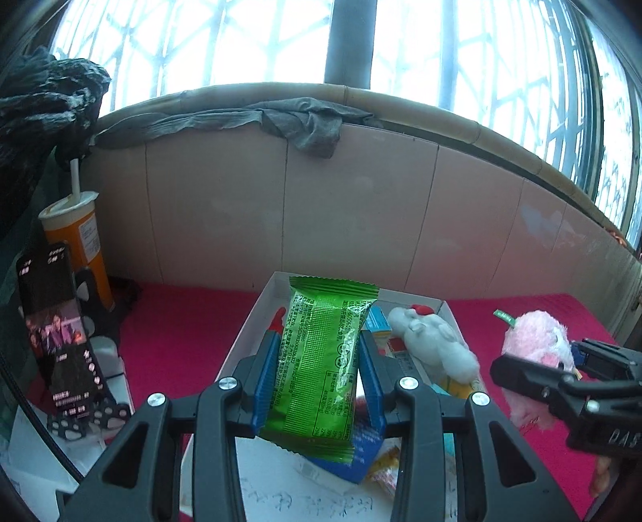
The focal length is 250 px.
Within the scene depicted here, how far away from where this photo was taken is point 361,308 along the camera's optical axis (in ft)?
0.412

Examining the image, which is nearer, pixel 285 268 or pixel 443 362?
pixel 443 362

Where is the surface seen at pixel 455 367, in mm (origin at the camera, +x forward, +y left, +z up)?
(188, -124, -86)

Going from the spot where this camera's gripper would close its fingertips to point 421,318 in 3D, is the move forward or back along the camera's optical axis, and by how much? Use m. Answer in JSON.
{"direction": "forward", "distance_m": 0.094}

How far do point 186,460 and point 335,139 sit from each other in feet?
1.105

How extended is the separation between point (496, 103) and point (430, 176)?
1.512 feet

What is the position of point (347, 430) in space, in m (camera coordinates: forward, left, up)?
(0.089, -0.012, -0.067)

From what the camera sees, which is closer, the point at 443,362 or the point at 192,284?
the point at 443,362

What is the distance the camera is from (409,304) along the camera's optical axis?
337 mm

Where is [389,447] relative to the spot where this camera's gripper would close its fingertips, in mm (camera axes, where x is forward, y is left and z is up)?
(40, -62, -118)

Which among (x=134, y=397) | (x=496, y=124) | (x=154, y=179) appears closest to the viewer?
(x=134, y=397)

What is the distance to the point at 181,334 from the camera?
270mm

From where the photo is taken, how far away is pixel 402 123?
0.289 meters

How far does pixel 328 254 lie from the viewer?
1.138ft

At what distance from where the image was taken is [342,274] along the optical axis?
14.37 inches

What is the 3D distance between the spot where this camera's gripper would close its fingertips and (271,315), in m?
0.200

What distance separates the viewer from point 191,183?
0.278 m

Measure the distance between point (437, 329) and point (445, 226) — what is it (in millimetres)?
195

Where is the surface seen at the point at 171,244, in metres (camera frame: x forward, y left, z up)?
(0.317, 0.216, 0.040)

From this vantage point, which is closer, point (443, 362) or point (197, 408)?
point (197, 408)

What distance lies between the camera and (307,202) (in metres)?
0.307

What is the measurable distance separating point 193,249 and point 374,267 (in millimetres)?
269

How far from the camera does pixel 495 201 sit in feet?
1.042

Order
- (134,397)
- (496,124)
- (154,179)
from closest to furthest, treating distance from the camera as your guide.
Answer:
(134,397), (154,179), (496,124)

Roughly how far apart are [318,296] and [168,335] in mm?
239

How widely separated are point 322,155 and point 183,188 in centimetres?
18.4

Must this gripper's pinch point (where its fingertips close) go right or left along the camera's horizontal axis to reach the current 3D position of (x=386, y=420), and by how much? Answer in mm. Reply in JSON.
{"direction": "right", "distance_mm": 22}
